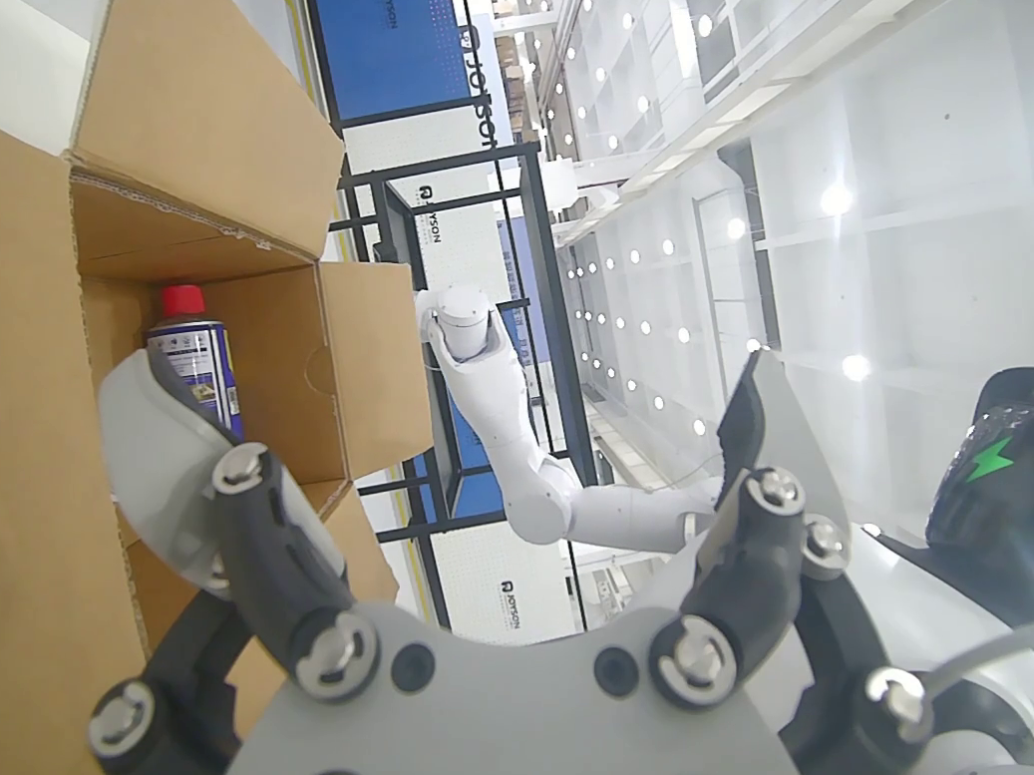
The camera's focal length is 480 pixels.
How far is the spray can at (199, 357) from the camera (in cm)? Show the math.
True span ≈ 13.8 cm
Opposite edges: (161, 296), (241, 424)
Apparent span = sqrt((241 - 161)^2 + (424 - 296)^2) = 151 px
Depth = focal length * true span / apparent span = 480 * 13.8 / 151 = 43.9 cm
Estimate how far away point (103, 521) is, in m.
0.17
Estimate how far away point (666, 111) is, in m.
5.53
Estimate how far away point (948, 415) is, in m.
3.73
